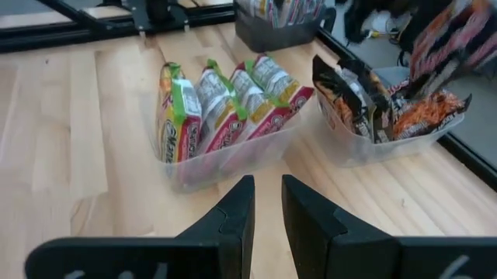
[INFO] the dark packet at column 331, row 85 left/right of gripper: Right
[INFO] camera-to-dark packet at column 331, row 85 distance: 35 cm
